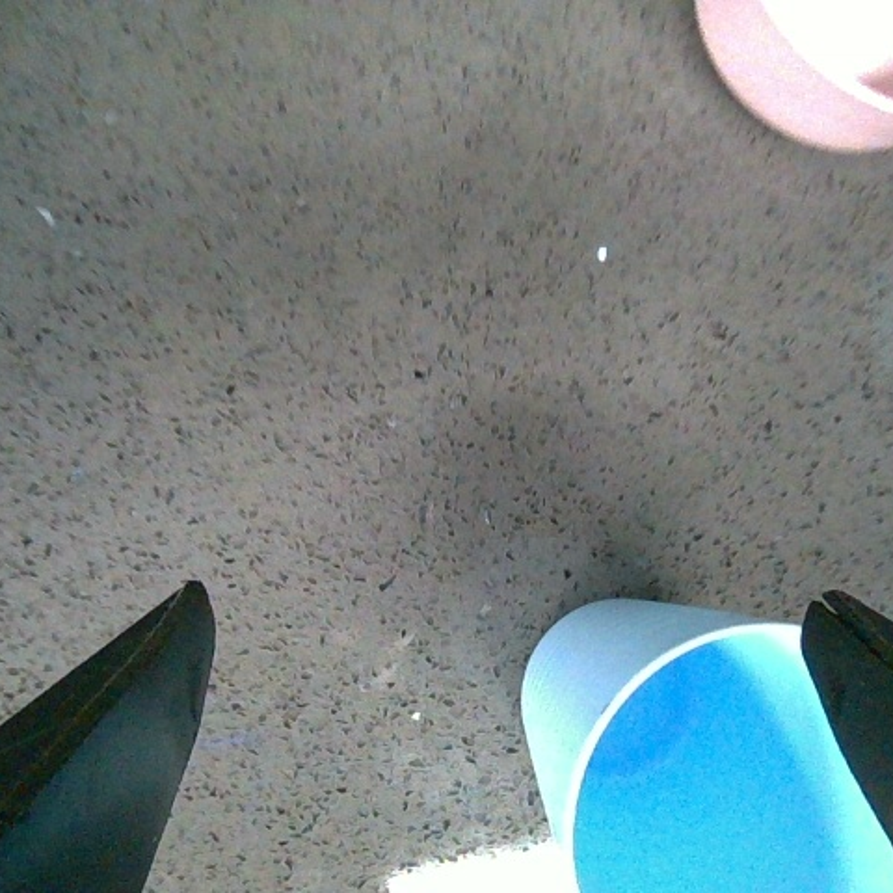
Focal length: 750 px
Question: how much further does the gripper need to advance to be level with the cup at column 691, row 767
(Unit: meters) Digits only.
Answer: 0.057

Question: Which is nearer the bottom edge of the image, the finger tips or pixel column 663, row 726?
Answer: pixel column 663, row 726

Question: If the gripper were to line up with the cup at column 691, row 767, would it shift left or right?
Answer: right

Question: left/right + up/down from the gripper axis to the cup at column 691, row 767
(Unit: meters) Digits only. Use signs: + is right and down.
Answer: [0.062, 0.108]

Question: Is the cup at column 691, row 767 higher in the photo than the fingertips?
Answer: no

